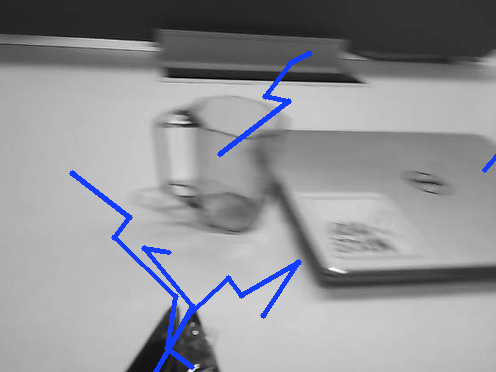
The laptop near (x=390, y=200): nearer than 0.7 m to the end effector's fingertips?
yep
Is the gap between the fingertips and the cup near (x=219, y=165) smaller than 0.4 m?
yep
